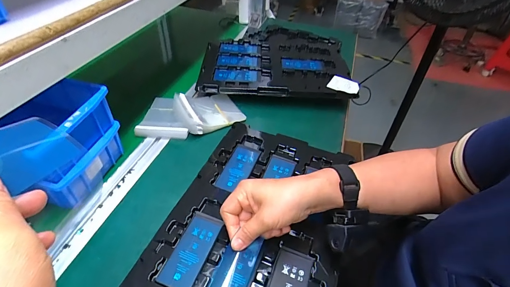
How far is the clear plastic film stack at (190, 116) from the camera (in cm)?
53.2
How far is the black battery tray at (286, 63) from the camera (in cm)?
69.6
